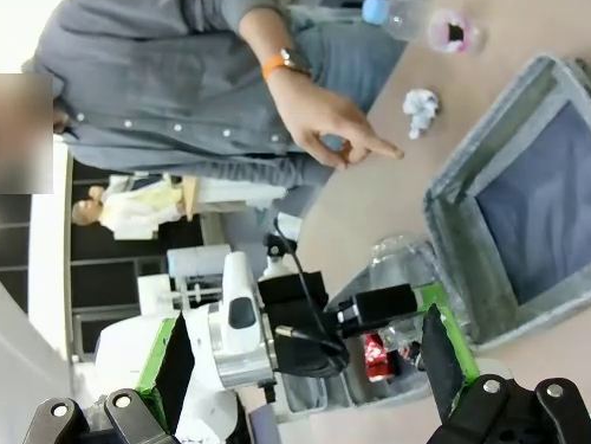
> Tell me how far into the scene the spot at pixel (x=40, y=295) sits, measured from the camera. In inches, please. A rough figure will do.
208
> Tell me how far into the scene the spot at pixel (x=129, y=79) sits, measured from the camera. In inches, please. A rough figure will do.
27
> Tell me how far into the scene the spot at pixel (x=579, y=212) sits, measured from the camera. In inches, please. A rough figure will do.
16
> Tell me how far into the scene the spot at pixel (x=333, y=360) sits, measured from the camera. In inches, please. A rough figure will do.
15
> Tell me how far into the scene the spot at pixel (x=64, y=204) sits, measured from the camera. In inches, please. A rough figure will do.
230
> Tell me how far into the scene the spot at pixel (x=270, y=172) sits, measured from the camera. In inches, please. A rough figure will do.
38
